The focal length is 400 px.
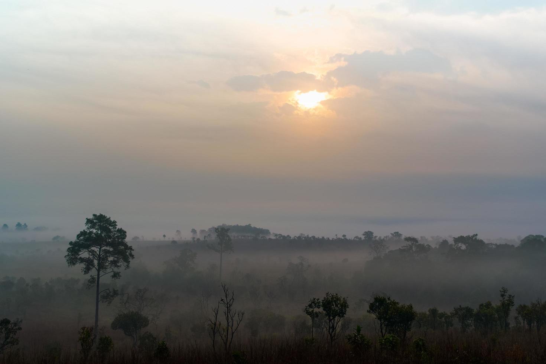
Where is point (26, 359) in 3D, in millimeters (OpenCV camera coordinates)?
(-22304, 16061, 36219)

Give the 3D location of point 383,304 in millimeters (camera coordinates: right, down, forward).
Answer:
(12405, 13735, 44844)

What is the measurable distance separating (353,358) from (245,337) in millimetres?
42396

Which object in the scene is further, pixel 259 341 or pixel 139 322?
pixel 139 322

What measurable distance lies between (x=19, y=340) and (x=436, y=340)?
62.7 metres

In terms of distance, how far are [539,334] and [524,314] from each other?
5.89m

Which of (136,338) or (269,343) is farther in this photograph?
(136,338)

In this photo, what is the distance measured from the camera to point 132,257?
6931 cm

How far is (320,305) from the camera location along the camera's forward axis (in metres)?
43.2

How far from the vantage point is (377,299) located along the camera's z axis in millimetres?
44750

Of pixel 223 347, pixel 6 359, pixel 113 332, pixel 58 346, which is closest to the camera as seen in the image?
pixel 6 359

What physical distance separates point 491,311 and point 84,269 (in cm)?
6733

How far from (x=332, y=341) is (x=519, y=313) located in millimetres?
41215

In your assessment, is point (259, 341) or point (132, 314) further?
point (132, 314)

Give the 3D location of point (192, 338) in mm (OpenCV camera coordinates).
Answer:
(-14629, 28680, 73250)

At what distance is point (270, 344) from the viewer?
116 ft

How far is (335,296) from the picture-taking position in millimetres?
42219

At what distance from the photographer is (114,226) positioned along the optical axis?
69812 mm

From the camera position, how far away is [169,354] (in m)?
35.5

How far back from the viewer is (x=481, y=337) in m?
55.9

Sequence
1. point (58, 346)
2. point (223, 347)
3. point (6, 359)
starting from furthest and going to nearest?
point (58, 346), point (223, 347), point (6, 359)

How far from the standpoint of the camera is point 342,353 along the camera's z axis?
115ft

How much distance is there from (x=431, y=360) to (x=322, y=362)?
8.99m
